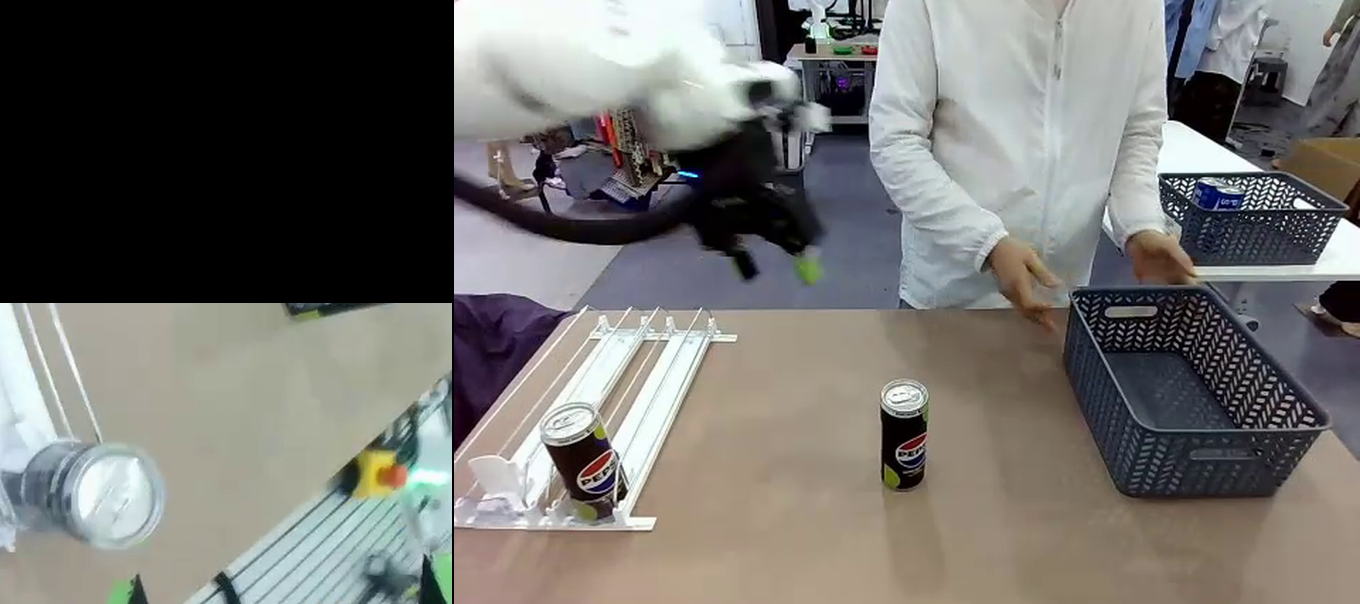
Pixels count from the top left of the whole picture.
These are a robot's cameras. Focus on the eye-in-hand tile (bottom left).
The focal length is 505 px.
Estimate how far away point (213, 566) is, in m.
0.486
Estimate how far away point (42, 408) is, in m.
0.359
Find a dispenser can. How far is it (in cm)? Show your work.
Position in the image: (87, 491)
Opposite edges: (71, 532), (117, 445)
Size in the image = sqrt((117 - 71)**2 + (532 - 445)**2) = 98 px
Physical size ~ 5.1 cm
Depth = focal length * physical size / size in the image = 505 * 5.1 / 98 = 26.3 cm
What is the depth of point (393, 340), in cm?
73.0
